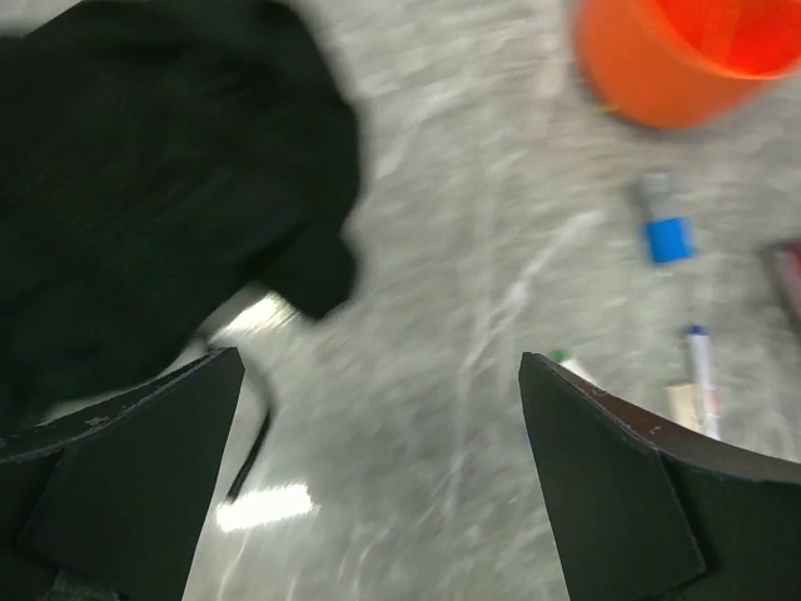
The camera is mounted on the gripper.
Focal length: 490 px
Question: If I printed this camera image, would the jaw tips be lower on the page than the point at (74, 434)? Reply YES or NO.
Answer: NO

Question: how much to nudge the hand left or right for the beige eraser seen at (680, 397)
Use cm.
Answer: right: 21.7 cm

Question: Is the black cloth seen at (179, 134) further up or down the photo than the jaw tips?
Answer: up

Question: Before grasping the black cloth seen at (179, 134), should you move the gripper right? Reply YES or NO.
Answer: NO

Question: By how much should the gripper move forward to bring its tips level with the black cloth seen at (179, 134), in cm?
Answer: 17.2 cm

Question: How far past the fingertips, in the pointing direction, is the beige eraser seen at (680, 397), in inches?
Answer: 4.0 in

